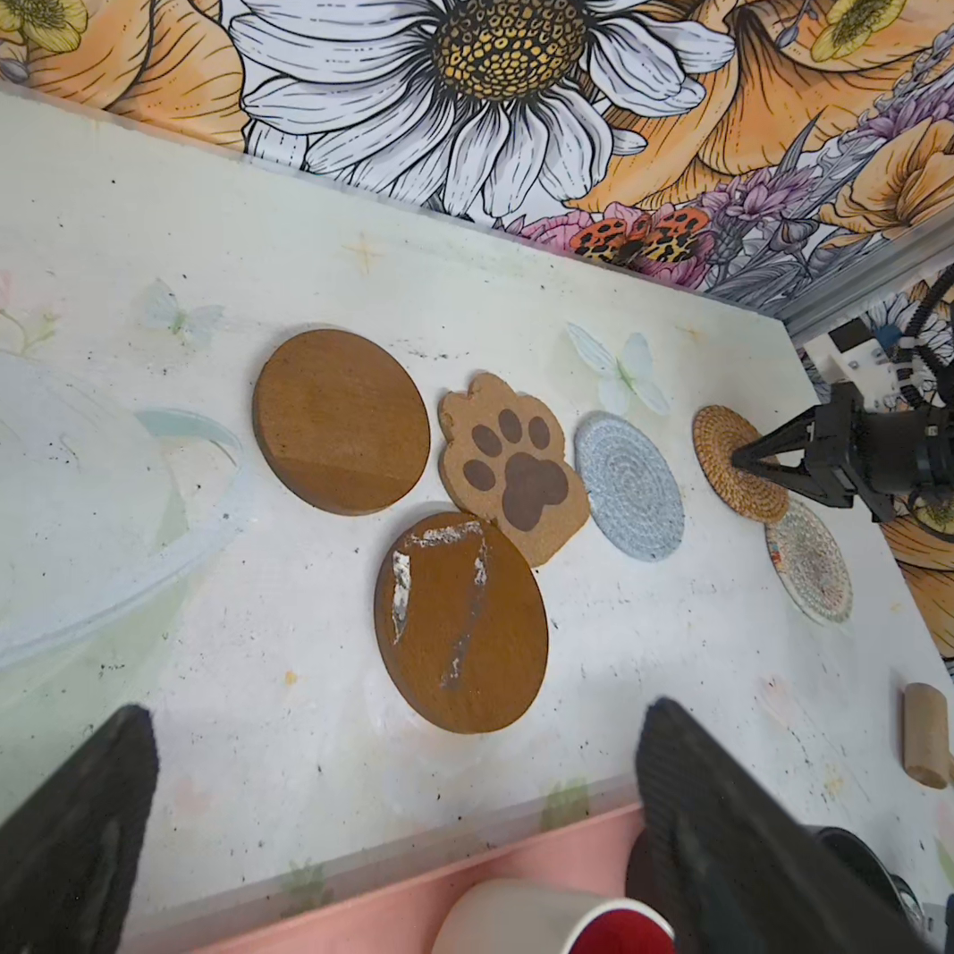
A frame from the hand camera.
From the image, the width of the plain brown wooden disc at (x=336, y=408) is estimated at 4 in.
Comparing the scuffed brown disc at (x=461, y=620) with the paw-print coaster at (x=509, y=478), the nearer to the camera is the scuffed brown disc.
Comparing the grey-blue woven round at (x=622, y=468) with the plain brown wooden disc at (x=336, y=408), the nearer to the camera is the plain brown wooden disc.
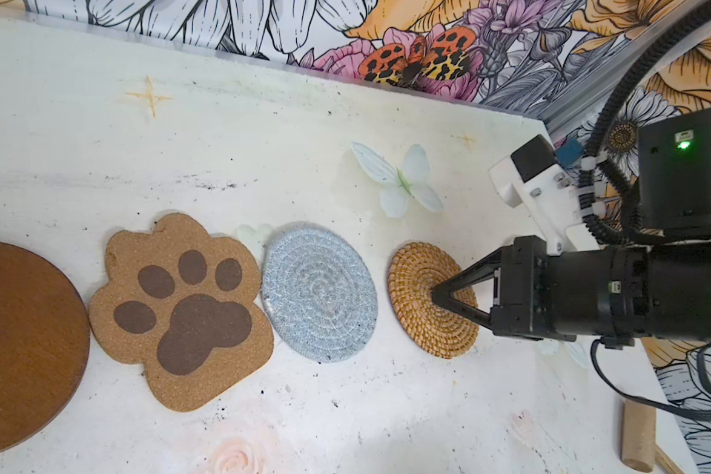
From the image, the width of the tan paw-print at (x=174, y=313) is estimated at 5 in.
Comparing the grey-blue woven round at (x=320, y=300) with the tan paw-print at (x=174, y=313), the nearer to the camera is the tan paw-print.
